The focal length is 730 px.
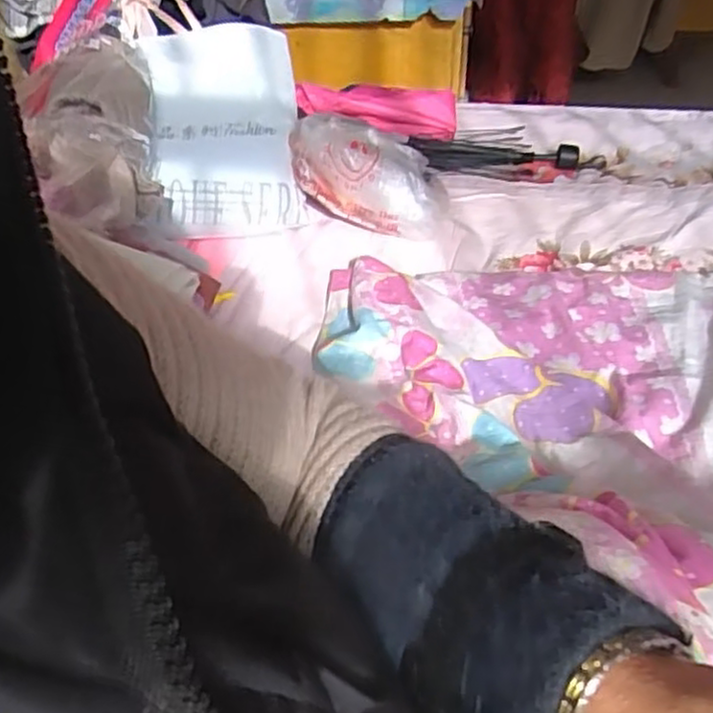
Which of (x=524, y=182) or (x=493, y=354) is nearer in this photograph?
(x=493, y=354)

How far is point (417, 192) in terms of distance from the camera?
3.179 ft

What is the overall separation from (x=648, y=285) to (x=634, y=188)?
24.4 cm

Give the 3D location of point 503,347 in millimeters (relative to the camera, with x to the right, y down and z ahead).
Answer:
(160, -10, 793)

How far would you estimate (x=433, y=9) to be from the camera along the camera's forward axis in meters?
1.250

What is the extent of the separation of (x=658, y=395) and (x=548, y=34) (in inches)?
43.20

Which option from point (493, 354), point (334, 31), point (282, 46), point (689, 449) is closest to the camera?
point (689, 449)

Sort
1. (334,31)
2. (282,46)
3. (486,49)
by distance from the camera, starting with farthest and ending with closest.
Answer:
(486,49)
(334,31)
(282,46)

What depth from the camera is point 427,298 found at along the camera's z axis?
0.872 metres

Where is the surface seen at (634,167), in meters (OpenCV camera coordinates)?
(0.420, -0.286, 1.101)

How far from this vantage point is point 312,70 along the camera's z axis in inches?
54.73

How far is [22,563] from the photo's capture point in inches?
4.34

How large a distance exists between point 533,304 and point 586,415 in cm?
19.8

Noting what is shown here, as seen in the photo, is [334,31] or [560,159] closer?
[560,159]

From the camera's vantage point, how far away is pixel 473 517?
25.3 cm

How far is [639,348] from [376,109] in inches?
23.65

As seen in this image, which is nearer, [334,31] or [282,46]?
[282,46]

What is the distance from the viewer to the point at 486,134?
1.170m

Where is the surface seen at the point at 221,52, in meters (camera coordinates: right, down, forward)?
(-0.176, -0.398, 0.953)

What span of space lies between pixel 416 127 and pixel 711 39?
70.67 inches

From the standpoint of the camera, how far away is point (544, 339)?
0.817m

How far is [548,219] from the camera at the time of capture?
1023 millimetres

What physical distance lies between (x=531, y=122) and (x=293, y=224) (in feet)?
1.580
